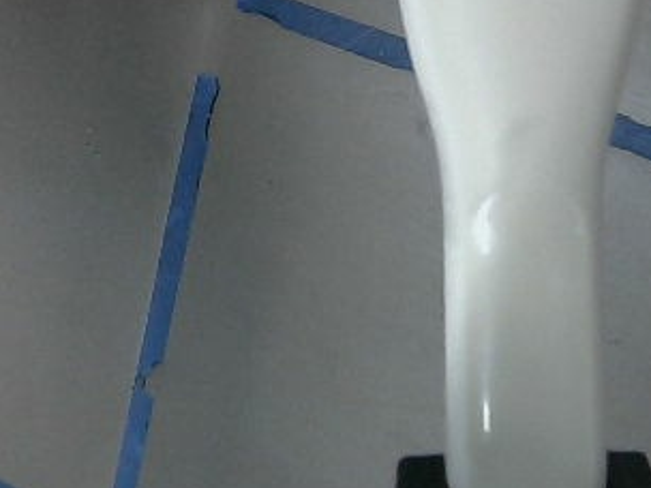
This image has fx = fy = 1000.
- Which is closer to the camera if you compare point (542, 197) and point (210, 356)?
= point (542, 197)
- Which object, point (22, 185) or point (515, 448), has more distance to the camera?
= point (22, 185)
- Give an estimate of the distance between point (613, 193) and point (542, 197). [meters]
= 0.169
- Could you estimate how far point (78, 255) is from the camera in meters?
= 0.408
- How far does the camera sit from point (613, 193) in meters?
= 0.304
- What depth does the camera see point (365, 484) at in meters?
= 0.382
